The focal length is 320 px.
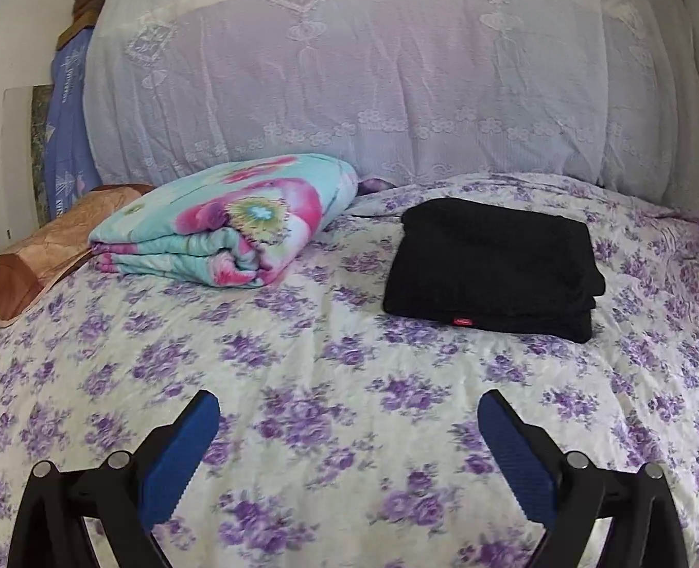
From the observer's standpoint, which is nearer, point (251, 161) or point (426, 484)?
point (426, 484)

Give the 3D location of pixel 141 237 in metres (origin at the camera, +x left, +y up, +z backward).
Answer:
(0.335, 0.080, -0.429)

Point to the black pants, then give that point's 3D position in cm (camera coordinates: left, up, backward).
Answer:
(493, 266), at (-16.1, 2.1, -32.8)

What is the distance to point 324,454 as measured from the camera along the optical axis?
199mm

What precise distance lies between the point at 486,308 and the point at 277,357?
22.2 cm

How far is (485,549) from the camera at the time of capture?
126mm

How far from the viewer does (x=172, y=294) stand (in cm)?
37.8

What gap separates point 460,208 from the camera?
0.366m

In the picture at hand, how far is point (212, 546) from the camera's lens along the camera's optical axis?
12.5 centimetres

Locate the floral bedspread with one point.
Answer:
(300, 379)

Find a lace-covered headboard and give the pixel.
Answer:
[351, 81]

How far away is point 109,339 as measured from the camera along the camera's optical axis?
0.282 meters

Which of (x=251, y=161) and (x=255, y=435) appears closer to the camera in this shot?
(x=255, y=435)

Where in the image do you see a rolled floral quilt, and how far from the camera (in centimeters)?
(228, 225), 37.9 centimeters

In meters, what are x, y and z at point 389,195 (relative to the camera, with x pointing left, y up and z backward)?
(-0.091, 0.203, -0.705)

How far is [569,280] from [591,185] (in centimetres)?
43.8

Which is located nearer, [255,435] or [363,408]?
[255,435]

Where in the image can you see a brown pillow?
[32,261]

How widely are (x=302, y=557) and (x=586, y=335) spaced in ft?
1.232

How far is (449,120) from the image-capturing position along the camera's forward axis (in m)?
0.607

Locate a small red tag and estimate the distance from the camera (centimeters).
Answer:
(463, 321), 33.0 centimeters

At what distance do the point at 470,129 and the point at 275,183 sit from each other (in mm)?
433

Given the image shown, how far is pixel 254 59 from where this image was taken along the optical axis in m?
0.611
